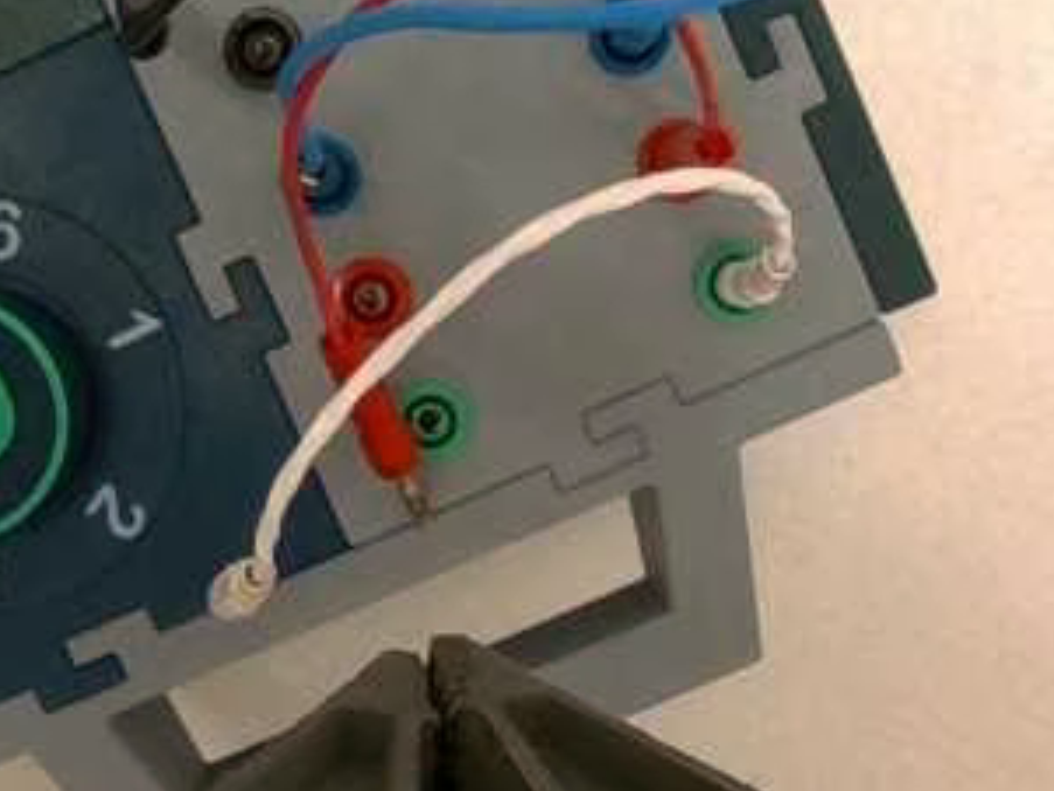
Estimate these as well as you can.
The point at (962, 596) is 0.0 in above the table.
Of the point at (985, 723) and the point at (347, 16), the point at (985, 723) is lower.
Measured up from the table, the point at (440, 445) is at 3.6 in.
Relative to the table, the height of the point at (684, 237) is 3.5 in.
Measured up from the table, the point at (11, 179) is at 3.4 in.
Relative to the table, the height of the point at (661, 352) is 3.5 in.
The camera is 13.5 in above the table.
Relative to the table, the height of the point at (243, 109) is 3.4 in.
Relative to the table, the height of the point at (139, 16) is 3.6 in.
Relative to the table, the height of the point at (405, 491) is 3.6 in.
